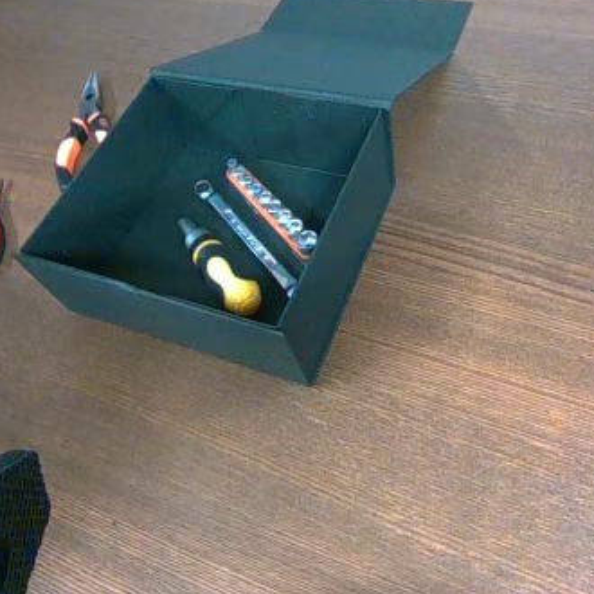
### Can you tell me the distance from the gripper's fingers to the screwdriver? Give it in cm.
about 31.0 centimetres

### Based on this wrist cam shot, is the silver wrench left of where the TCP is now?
yes

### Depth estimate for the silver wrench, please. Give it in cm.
about 48.4 centimetres

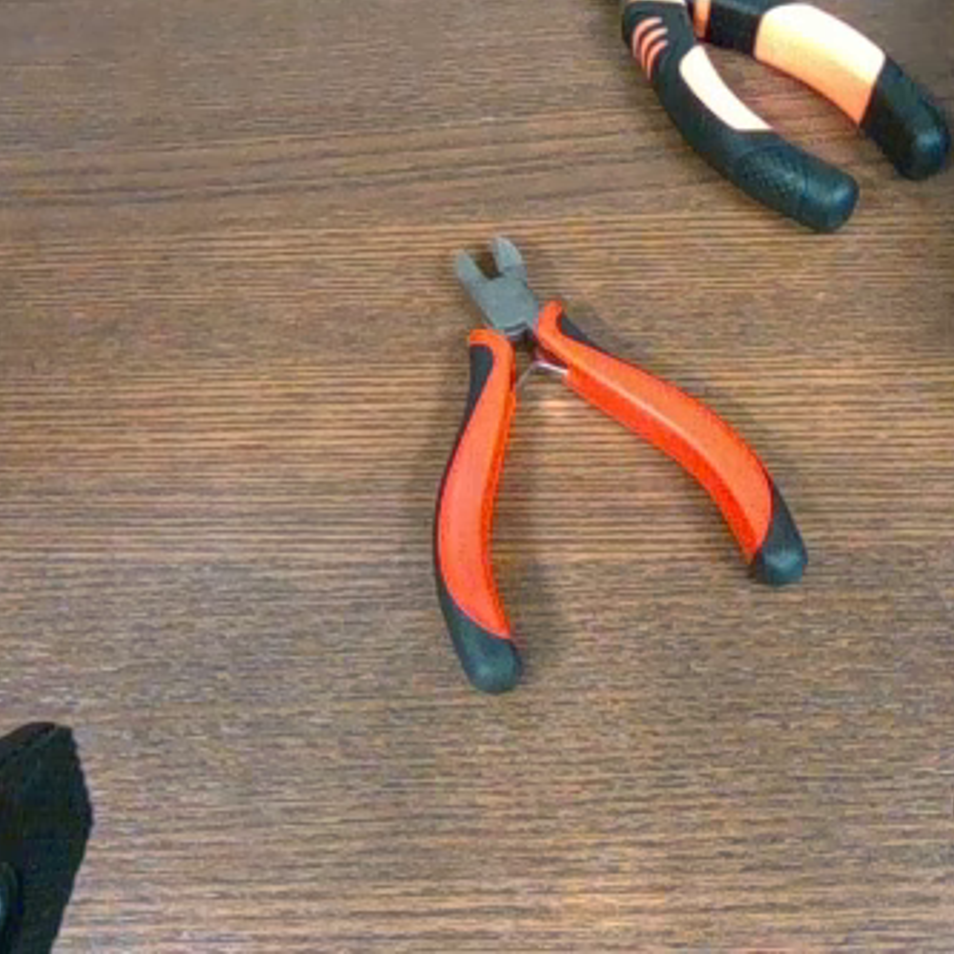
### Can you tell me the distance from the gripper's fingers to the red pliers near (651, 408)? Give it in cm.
about 11.7 centimetres

